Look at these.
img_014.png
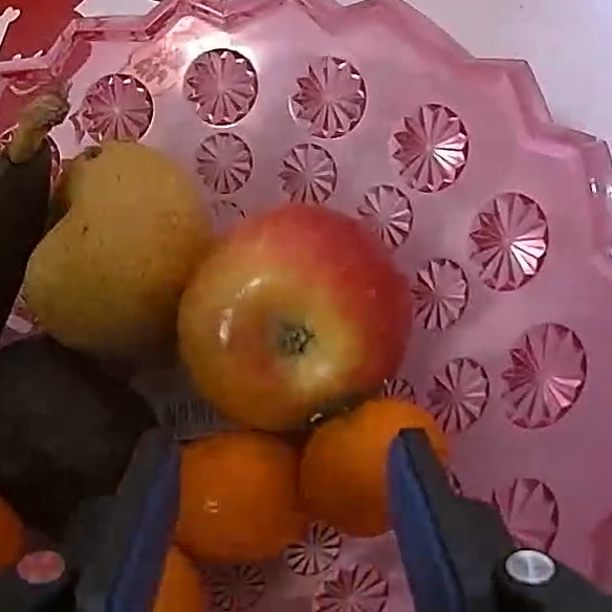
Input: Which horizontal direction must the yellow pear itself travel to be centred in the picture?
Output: right
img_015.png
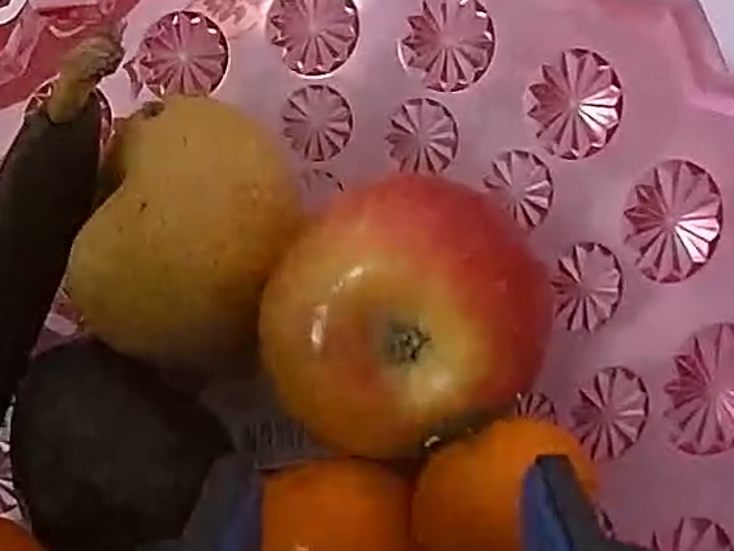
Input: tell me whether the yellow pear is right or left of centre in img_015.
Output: left
